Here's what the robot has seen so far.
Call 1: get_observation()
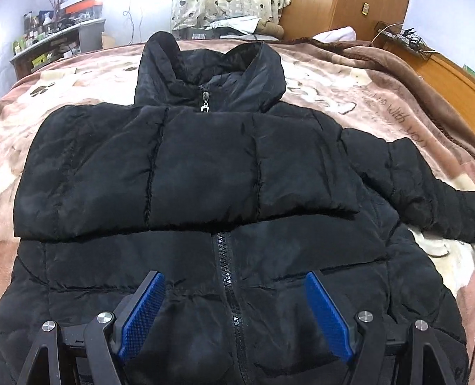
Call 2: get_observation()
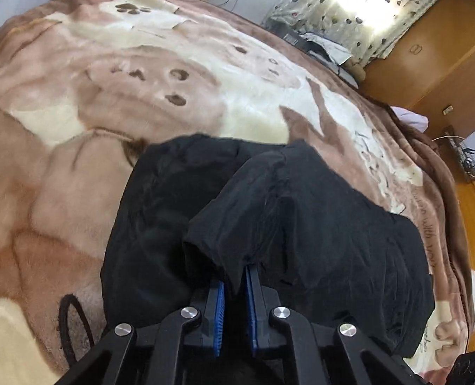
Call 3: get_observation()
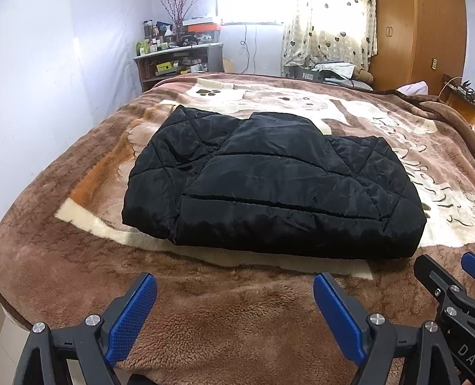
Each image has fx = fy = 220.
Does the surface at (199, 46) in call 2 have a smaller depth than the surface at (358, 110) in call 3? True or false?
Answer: true
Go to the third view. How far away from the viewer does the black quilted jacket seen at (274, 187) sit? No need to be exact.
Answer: 11 in
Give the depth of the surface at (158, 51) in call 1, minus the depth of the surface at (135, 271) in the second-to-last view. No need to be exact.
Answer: 7 in
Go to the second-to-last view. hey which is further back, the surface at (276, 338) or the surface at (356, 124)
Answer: the surface at (356, 124)
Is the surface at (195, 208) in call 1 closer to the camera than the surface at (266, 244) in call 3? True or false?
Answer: true
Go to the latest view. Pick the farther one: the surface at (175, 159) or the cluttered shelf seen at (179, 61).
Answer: the cluttered shelf seen at (179, 61)
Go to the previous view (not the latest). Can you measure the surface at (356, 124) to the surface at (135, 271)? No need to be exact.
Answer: 30 in
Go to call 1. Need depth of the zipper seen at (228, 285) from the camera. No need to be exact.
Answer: 6 in
